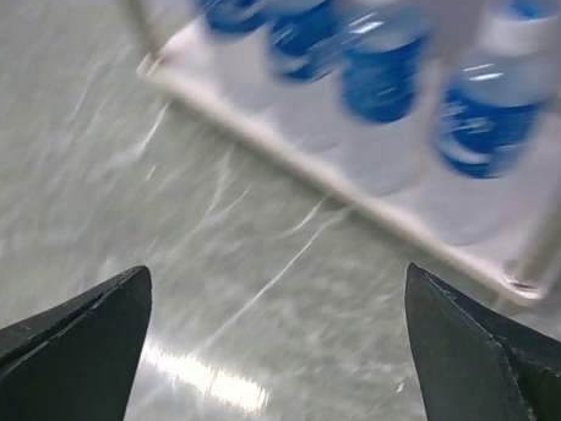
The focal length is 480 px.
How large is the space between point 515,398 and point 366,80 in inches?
11.31

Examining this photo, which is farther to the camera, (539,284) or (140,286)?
(539,284)

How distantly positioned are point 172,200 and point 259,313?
0.569ft

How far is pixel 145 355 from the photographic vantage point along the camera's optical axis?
452mm

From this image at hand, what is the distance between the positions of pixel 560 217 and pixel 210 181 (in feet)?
1.194

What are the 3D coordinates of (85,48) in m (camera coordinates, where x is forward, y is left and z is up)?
(0.718, 0.288, 0.239)

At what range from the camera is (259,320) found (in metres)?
0.457

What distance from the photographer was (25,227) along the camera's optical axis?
1.808 feet

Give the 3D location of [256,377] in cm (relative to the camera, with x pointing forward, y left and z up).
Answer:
(42.8, 2.1, -14.9)

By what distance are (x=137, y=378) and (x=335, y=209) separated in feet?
0.837

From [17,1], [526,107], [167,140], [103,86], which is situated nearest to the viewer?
[526,107]

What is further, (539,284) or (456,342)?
(539,284)

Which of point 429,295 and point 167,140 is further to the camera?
point 167,140

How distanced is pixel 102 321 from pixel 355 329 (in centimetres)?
35.6

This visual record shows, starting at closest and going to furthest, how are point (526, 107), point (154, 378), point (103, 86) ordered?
1. point (526, 107)
2. point (154, 378)
3. point (103, 86)

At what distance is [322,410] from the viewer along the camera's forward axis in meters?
0.406

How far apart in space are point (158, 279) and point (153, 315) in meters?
0.038

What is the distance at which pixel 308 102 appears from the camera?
0.427m

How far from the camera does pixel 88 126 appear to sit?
628 millimetres

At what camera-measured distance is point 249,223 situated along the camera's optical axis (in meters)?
0.518

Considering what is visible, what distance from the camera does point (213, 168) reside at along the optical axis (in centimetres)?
56.5

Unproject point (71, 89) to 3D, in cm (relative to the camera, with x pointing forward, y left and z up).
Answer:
(67.0, 28.8, 16.6)

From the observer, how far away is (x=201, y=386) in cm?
43.0
